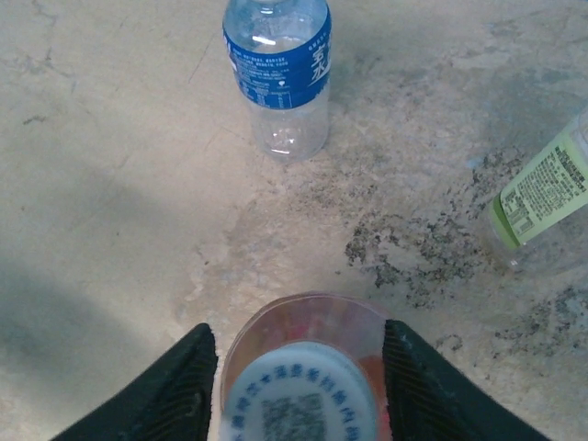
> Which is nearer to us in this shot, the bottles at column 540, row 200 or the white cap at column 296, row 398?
the white cap
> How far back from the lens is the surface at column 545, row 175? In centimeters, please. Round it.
18 cm
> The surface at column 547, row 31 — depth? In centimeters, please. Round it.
33 cm
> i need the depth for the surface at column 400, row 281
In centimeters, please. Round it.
26 cm
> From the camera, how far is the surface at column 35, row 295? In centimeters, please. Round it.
28 cm
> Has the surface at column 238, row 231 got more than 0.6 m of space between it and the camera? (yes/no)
no
